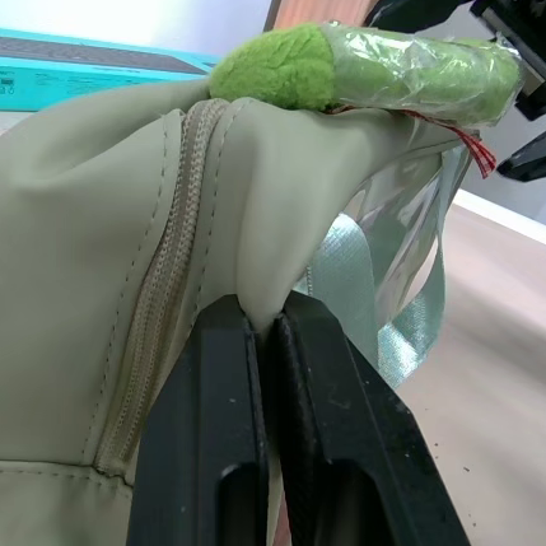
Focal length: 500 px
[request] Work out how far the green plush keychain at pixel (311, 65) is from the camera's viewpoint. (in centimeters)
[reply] Roughly 9.9 centimeters
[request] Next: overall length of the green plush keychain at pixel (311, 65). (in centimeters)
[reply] Roughly 6.9 centimeters
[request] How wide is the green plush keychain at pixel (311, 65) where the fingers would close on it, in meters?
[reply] Roughly 0.015 meters
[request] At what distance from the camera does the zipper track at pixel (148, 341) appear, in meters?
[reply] Roughly 0.102 meters
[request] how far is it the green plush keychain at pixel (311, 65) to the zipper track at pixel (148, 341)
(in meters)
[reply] Roughly 0.064 meters
